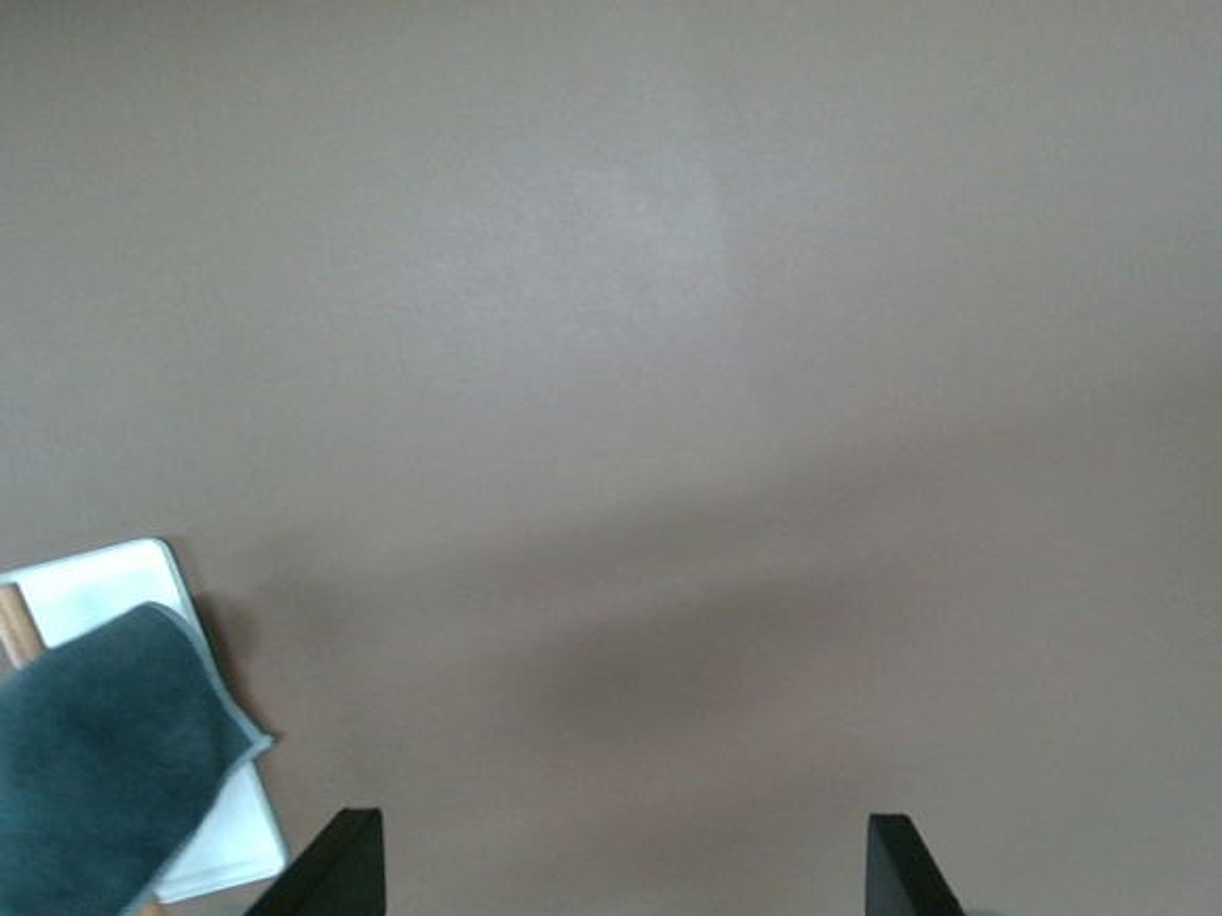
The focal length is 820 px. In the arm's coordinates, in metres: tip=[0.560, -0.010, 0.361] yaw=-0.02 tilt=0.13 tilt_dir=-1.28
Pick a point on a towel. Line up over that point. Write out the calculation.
Towel: pixel (123, 733)
Where the gripper would land: (641, 492)
Error right in the picture ~ -0.285 m
Error up in the picture ~ -0.108 m
Picture right, in the arm's axes = (cos(yaw), sin(yaw)) = (cos(-0.02), sin(-0.02)) = (1.000, -0.020)
Picture up, in the arm's axes = (-sin(yaw), cos(yaw)) = (0.020, 1.000)
Move = error right * picture right + error up * picture up = -0.285 * (1.000, -0.020) + (-0.108) * (0.020, 1.000) = (-0.287, -0.102) m
New position = tip + move = (0.560, -0.010) + (-0.287, -0.102) = (0.273, -0.112) m
Distance to move = sqrt((-0.287)**2 + (-0.102)**2) = 0.305 m
Lined up to begin with (within 0.02 m)? 0.305 >= 0.02, so no
